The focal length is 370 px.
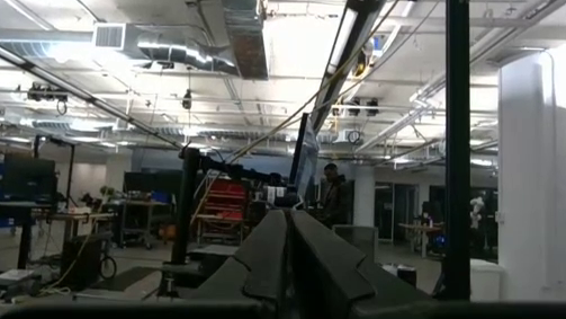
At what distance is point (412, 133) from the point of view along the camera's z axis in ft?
18.25

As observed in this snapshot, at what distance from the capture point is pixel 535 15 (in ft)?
9.39

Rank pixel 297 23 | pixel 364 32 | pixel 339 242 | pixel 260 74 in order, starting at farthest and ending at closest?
pixel 260 74 > pixel 297 23 > pixel 364 32 > pixel 339 242

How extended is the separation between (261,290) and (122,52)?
385.8 centimetres

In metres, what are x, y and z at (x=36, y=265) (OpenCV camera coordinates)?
(-2.742, 1.178, 3.811)

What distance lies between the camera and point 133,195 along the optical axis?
17.325ft

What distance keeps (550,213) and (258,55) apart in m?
3.04

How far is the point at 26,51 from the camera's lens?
3415mm

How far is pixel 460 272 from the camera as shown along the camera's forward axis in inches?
27.48

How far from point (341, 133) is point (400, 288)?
5.57 m

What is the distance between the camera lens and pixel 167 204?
212.75 inches

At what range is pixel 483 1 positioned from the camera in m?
2.95

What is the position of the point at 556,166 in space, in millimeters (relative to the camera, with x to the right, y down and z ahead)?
(2508, 64, 3528)

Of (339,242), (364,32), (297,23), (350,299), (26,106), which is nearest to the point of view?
(350,299)

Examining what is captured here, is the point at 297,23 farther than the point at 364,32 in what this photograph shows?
Yes

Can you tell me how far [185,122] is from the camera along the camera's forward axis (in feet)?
18.35

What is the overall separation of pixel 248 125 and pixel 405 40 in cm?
288.9

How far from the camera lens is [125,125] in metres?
5.42

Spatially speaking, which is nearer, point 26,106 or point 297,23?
point 297,23

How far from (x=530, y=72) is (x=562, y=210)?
1.31m

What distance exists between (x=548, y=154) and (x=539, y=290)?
1.23 m

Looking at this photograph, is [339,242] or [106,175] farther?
[106,175]

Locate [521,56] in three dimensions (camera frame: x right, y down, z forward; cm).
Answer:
(238.1, -102.7, 382.5)
